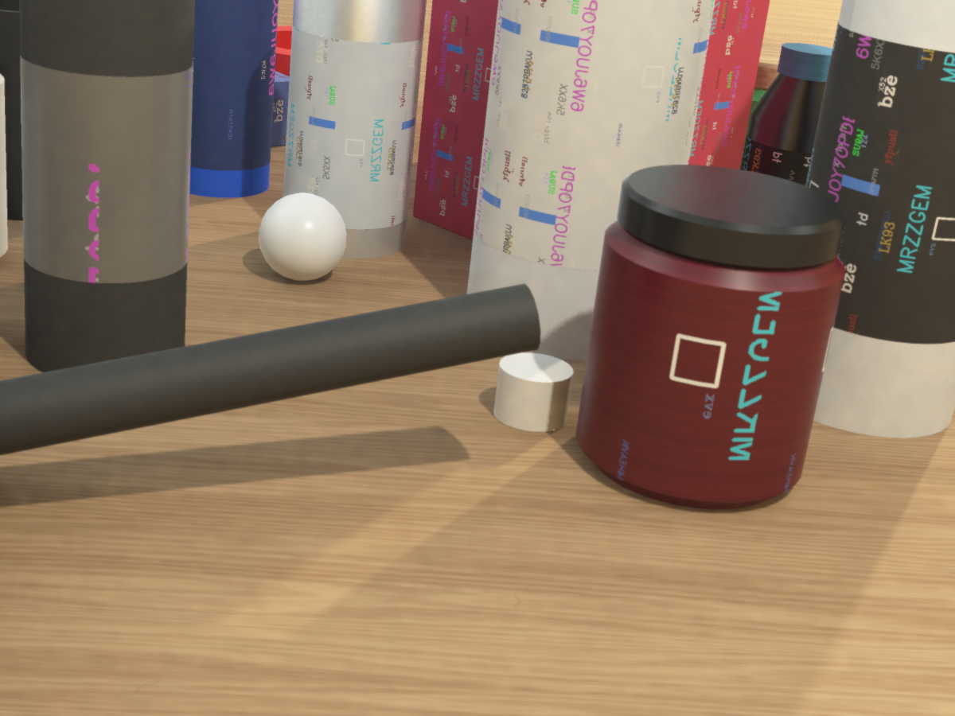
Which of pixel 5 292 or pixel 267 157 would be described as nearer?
pixel 5 292

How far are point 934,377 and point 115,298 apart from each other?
31.3 centimetres

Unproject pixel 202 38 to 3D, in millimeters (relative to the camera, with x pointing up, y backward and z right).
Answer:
(164, -728, -141)

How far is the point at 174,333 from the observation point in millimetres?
541

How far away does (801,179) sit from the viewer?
2.306ft

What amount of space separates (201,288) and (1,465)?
0.184 m

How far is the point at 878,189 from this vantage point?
1.727 ft

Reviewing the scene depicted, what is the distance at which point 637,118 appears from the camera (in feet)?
1.846

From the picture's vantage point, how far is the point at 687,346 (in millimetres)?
459

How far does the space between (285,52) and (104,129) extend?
1.391 feet

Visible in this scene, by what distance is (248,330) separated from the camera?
0.591 m

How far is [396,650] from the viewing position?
1.276ft

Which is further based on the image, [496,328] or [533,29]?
[533,29]

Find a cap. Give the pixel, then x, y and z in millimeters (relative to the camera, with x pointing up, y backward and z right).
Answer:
[533,392], at (-13, -522, 21)

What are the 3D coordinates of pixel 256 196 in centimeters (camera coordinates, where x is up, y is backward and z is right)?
(8.8, -77.0, -12.0)

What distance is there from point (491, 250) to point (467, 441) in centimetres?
11.5

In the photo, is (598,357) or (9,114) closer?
(598,357)

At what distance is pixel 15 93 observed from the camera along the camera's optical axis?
2.189 feet
